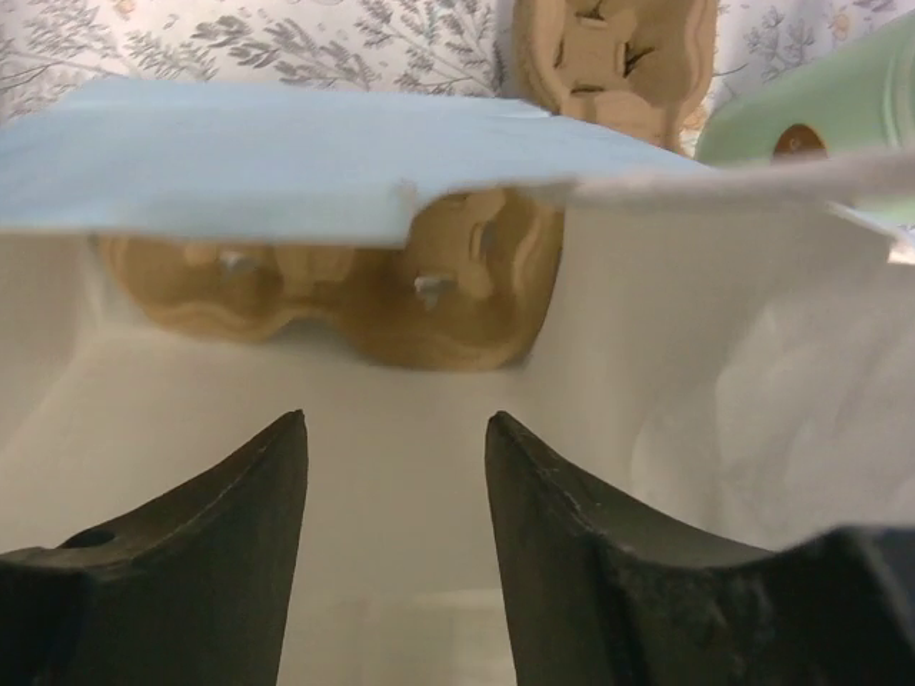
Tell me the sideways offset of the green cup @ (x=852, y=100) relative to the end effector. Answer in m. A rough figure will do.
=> 0.22 metres right.
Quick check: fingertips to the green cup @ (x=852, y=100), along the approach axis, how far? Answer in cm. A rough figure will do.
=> 20 centimetres.
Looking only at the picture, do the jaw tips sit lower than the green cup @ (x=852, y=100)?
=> Yes.
